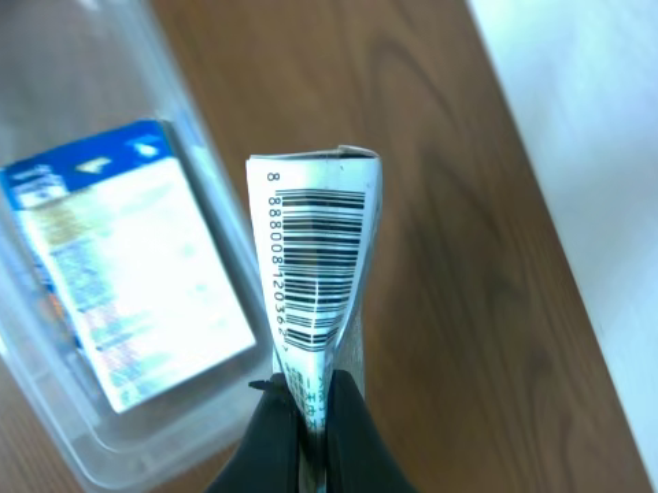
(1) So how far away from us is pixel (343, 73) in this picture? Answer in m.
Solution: 0.368 m
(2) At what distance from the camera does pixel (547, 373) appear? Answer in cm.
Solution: 45.1 cm
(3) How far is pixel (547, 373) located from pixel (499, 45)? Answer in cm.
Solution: 31.7 cm
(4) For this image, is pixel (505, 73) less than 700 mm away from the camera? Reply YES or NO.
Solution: YES
